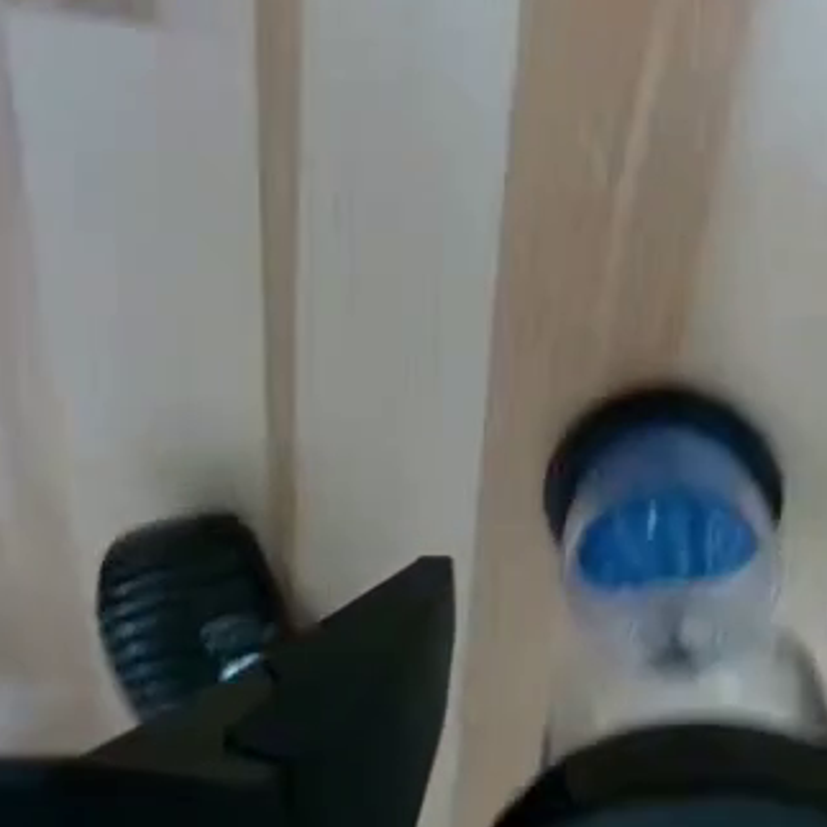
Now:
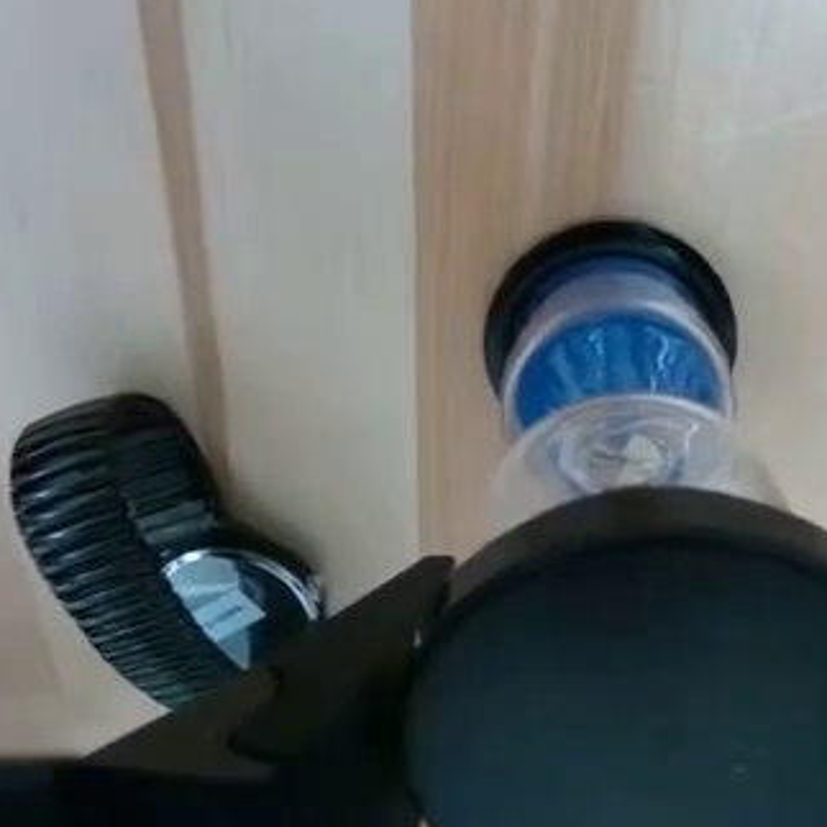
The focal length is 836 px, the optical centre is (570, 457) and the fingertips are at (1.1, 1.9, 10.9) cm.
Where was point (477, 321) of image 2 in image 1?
[539, 466]
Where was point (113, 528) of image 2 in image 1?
[185, 642]
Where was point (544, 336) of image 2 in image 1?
[606, 503]
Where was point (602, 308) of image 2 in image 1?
[663, 484]
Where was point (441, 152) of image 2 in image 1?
[519, 315]
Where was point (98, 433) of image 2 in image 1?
[179, 551]
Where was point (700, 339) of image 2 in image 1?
[752, 512]
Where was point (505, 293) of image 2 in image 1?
[569, 445]
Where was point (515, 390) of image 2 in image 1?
[576, 550]
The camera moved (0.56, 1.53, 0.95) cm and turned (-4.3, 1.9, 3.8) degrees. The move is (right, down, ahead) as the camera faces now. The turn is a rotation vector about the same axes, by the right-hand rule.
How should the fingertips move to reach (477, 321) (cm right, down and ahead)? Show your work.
In image 1: (539, 466)
Lens distortion: small
Corrected for the turn = (539, 466) rotated by (4.3, -1.9, -3.8) degrees = (510, 406)
Parallax in y = 406 − 321 = 85 px
Pixels from centre = 406 − 457 = -51 px
Depth = (focal length × move down − pixels from centre × move ahead) ÷ parallax = (836 × 1.53 − (-51) × 0.95) ÷ 85 = (1279.08 − (-48.45)) ÷ 85 = 1327.53 ÷ 85 = 15.6 cm
Right of the camera = (x − centre x) × depth ÷ focal length = (477 − 570) × 15.6 ÷ 836 = -1.7 cm
Down from the camera = (y − centre y) × depth ÷ focal length = (321 − 457) × 15.6 ÷ 836 = -2.5 cm
Offset = (right, down, depth) − fingertips = (-1.7, -2.5, 15.6) − (1.1, 1.9, 10.9) = (-2.8, -4.4, 4.7) cm
Would the fingertips close on that exact spot? no
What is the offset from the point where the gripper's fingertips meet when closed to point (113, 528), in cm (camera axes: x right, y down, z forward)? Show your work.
In image 1: (185, 642)
Lens distortion: small
Corrected for the turn = (185, 642) rotated by (4.3, -1.9, -3.8) degrees = (168, 605)
Parallax in y = 605 − 528 = 77 px
Pixels from centre = 605 − 457 = 148 px
Depth = (focal length × move down − pixels from centre × move ahead) ÷ parallax = (836 × 1.53 − 148 × 0.95) ÷ 77 = (1279.08 − 140.6) ÷ 77 = 1138.48 ÷ 77 = 14.8 cm
Right of the camera = (x − centre x) × depth ÷ focal length = (113 − 570) × 14.8 ÷ 836 = -8.1 cm
Down from the camera = (y − centre y) × depth ÷ focal length = (528 − 457) × 14.8 ÷ 836 = 1.3 cm
Offset = (right, down, depth) − fingertips = (-8.1, 1.3, 14.8) − (1.1, 1.9, 10.9) = (-9.2, -0.6, 3.9) cm
Would the fingertips close on that exact spot? no
